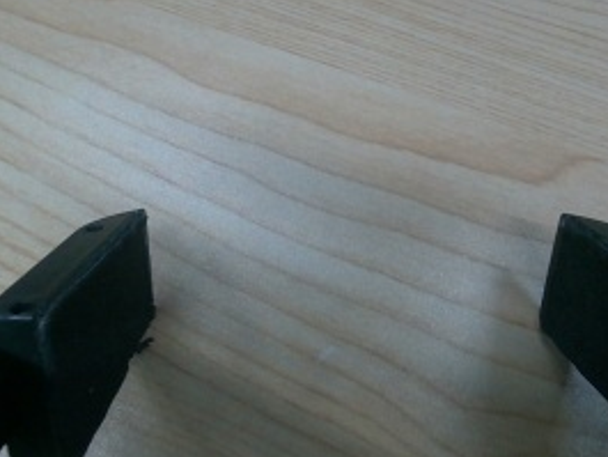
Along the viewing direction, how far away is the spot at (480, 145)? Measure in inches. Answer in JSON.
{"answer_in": 4.9}
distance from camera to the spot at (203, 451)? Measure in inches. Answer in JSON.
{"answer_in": 3.7}
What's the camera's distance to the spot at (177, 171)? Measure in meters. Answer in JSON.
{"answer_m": 0.120}
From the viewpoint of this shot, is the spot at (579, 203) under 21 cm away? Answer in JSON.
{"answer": true}
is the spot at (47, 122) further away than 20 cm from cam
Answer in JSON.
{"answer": false}
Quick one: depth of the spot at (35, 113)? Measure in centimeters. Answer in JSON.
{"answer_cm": 12.6}
